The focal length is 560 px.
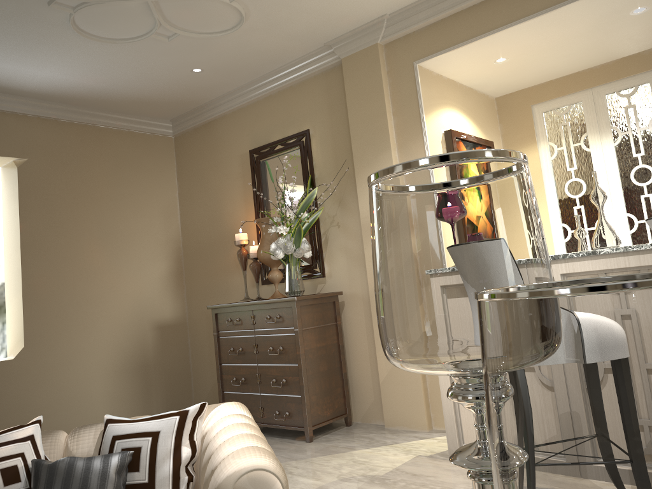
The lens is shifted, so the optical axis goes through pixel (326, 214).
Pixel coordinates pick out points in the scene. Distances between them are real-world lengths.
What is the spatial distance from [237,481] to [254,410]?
256 centimetres

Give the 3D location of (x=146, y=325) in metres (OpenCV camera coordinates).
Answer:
(-1.39, 0.86, 4.35)

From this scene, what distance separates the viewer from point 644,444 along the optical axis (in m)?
0.45

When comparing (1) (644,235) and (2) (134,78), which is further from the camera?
(2) (134,78)

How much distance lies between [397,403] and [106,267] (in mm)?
2360

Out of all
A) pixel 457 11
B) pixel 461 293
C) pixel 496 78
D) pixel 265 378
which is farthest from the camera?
pixel 496 78

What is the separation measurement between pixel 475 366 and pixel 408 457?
2.22m

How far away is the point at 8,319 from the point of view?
3856mm

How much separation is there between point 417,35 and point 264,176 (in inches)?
58.4

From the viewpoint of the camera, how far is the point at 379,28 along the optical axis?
11.1 feet

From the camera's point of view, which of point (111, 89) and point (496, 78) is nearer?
point (496, 78)

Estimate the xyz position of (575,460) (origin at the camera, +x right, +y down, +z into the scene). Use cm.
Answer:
(21, 21, 47)

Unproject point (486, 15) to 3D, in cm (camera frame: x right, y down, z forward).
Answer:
(85, -106, 300)

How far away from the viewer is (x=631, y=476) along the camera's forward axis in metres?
0.45

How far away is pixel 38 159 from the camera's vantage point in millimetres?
3945

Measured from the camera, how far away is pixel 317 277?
3.68 metres

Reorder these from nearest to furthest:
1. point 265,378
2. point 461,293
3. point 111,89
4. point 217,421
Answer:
1. point 461,293
2. point 217,421
3. point 265,378
4. point 111,89

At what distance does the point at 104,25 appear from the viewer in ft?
10.0

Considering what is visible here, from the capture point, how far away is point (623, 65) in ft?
11.6

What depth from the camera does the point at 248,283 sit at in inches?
164

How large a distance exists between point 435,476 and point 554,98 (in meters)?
2.61

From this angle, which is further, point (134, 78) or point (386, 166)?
point (134, 78)

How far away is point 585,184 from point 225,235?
2.59 m
